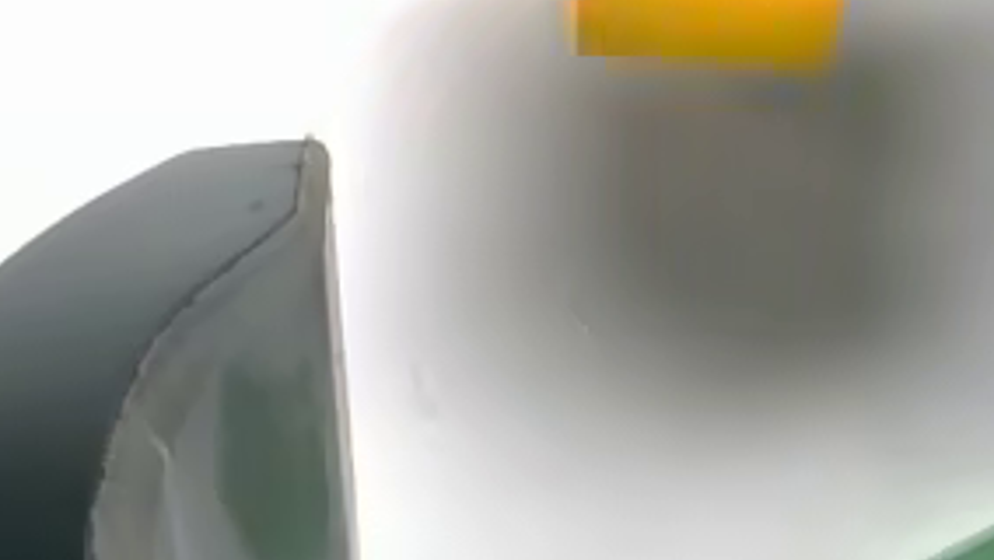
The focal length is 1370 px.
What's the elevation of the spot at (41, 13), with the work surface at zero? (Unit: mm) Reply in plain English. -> Measured up from the work surface, the spot at (41, 13) is at 0 mm.
